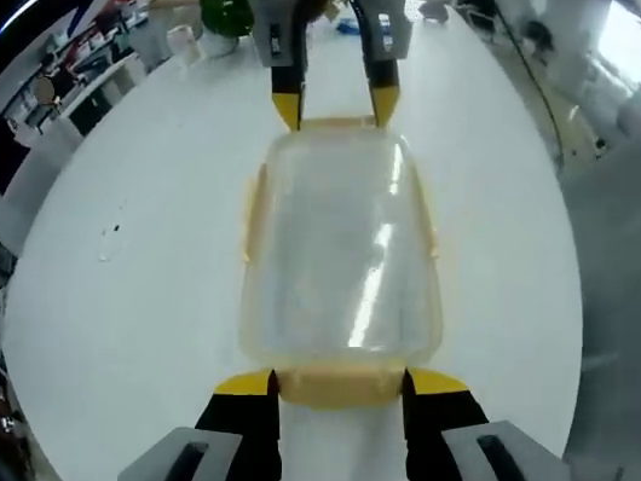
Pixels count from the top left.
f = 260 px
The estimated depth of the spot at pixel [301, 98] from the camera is 177 millimeters.
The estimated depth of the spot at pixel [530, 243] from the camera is 199 millimeters.
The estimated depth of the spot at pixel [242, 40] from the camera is 618 millimeters.
